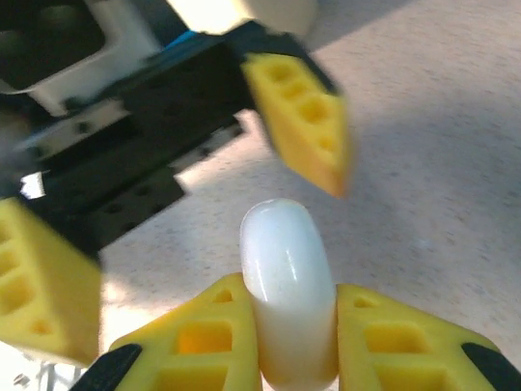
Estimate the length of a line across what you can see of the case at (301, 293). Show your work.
Actual span ≈ 1.8 cm
Edge pixels: (254, 303), (335, 287)
Span in the image = √((335 − 254)² + (303 − 287)²) = 83 px
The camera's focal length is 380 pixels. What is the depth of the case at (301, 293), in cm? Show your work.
Depth = focal length × actual span ÷ span in the image = 380 × 1.8 ÷ 83 = 8.2 cm
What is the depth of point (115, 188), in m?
0.172
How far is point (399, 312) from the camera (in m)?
0.074
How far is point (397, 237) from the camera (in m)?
0.278
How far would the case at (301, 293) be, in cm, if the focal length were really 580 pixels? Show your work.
Depth = focal length × actual span ÷ span in the image = 580 × 1.8 ÷ 83 = 12.6 cm
